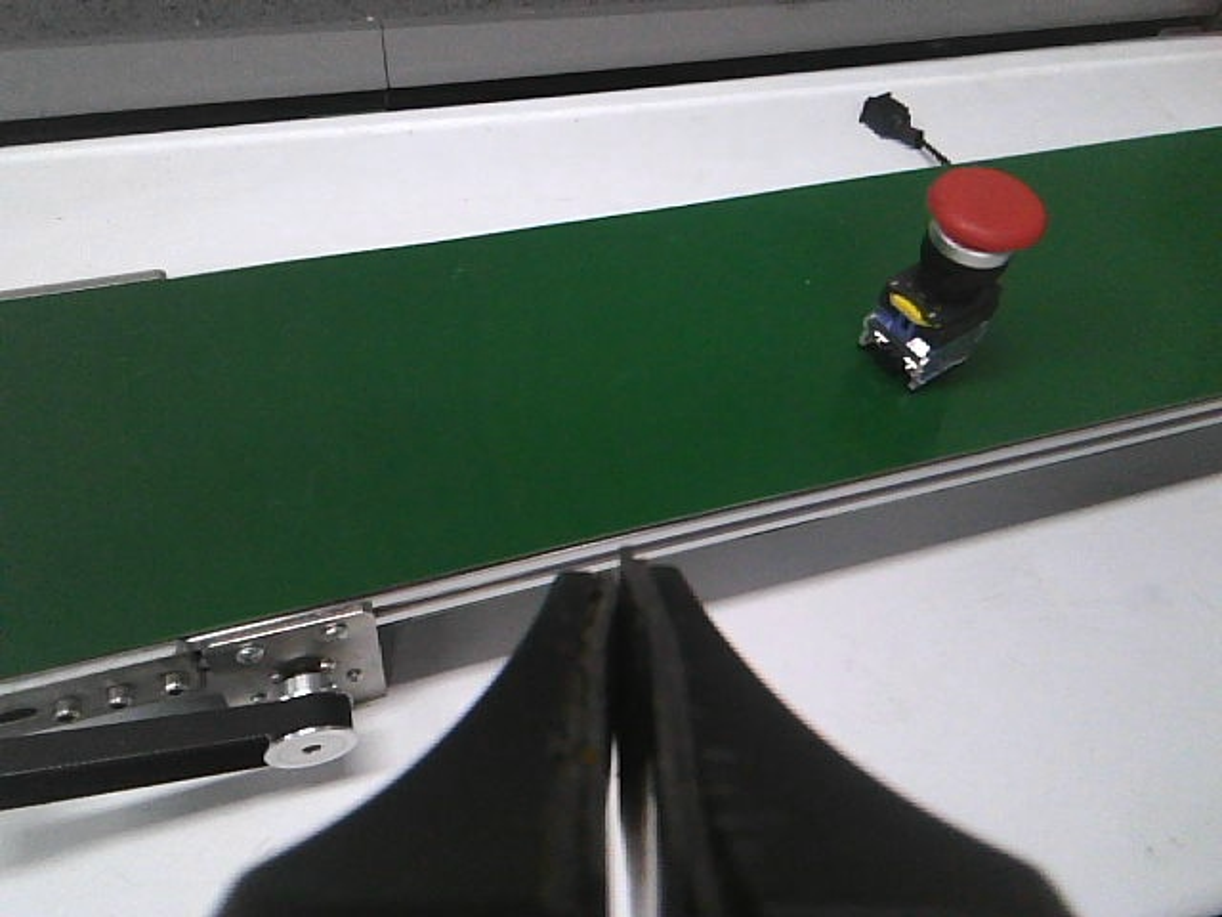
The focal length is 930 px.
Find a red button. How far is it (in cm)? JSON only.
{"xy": [982, 209], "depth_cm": 29.3}
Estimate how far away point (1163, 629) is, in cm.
38.0
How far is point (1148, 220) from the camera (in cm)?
42.6
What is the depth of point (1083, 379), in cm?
36.2
